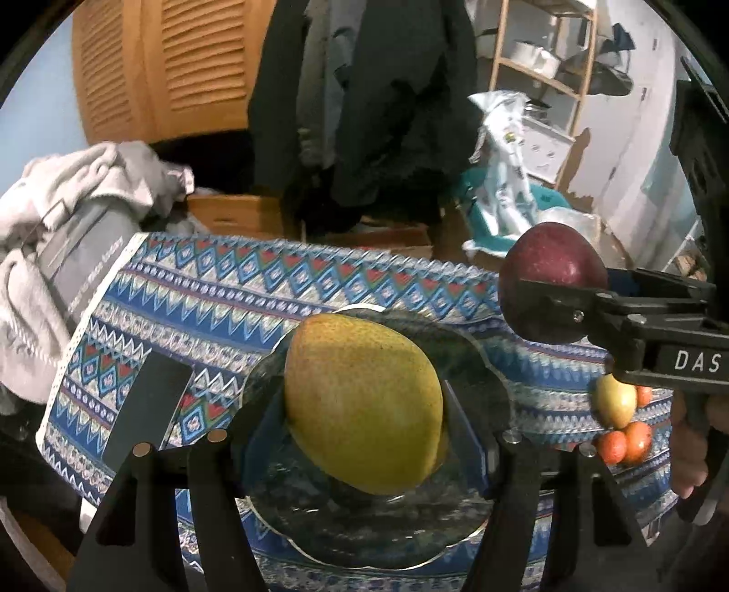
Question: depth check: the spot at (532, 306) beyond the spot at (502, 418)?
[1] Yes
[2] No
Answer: 2

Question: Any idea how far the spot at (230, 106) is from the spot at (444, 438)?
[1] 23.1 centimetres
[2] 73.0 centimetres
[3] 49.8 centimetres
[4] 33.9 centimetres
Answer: 2

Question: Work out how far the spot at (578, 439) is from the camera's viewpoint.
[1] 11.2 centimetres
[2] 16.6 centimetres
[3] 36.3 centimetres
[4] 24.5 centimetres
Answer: 4

